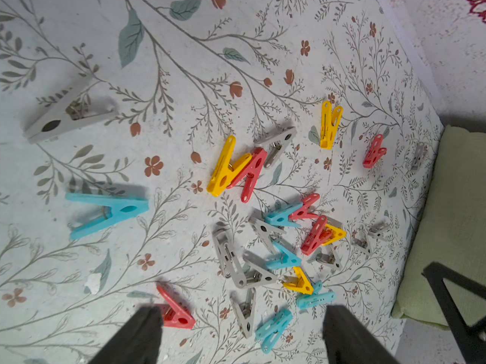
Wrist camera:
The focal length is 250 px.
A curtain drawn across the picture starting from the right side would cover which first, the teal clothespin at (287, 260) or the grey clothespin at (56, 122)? The teal clothespin
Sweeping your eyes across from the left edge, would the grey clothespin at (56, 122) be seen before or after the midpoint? Before
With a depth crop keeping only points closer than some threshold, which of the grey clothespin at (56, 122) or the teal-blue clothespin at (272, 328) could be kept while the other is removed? The grey clothespin
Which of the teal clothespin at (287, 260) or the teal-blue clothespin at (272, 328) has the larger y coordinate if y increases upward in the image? The teal clothespin
